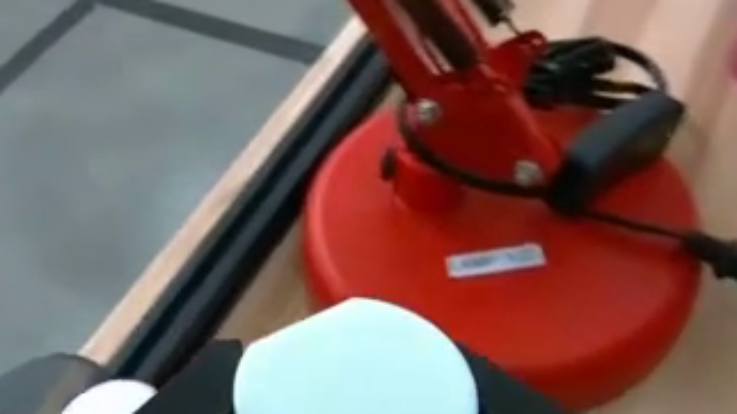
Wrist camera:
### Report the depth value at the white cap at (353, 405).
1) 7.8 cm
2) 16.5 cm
1)

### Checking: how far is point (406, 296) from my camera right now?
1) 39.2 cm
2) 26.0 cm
2)

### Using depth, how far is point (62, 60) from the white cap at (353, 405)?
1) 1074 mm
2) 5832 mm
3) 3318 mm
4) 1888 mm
4)

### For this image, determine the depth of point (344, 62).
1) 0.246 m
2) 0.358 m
2)

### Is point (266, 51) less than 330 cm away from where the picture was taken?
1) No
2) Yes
2)

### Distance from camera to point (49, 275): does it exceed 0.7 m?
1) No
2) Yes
2)

